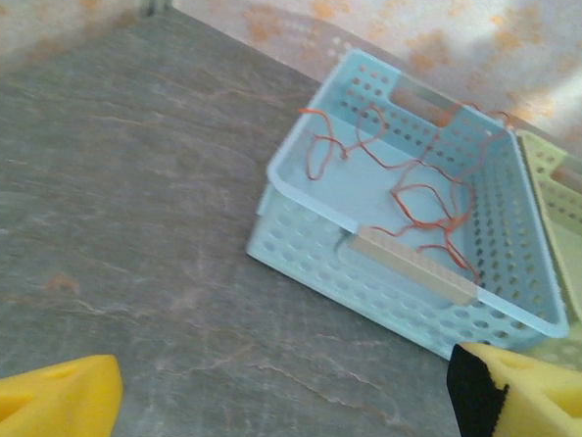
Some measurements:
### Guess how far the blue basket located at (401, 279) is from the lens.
Somewhere near 0.25 m.

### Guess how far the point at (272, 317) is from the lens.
Somewhere near 0.27 m.

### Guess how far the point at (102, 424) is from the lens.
Somewhere near 0.08 m.

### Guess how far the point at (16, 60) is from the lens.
Somewhere near 0.37 m.

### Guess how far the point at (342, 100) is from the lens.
Somewhere near 0.47 m.

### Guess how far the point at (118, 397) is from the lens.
Somewhere near 0.09 m.

